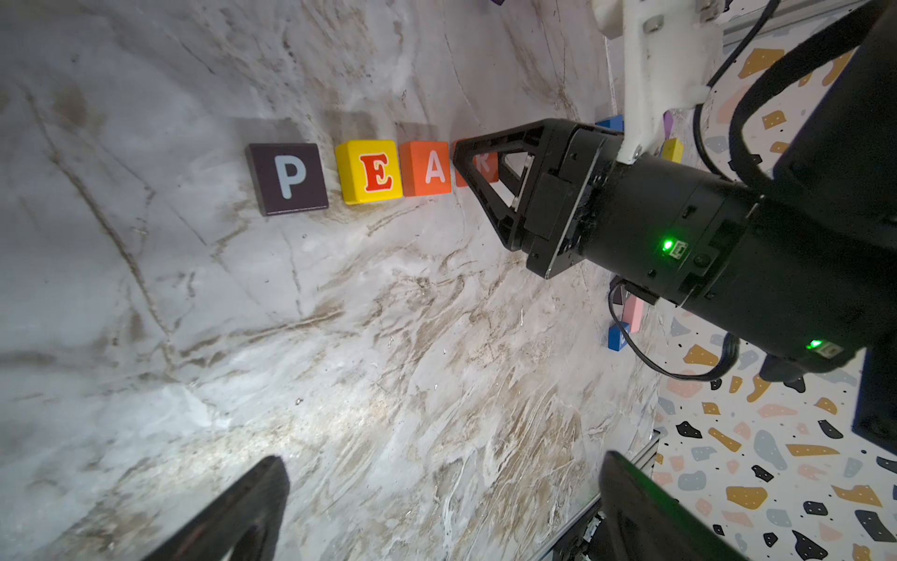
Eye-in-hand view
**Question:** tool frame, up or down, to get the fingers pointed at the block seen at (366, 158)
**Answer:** Up.

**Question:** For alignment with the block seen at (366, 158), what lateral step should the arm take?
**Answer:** Left 4.1 cm.

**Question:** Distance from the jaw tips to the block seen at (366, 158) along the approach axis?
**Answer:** 11.4 cm.

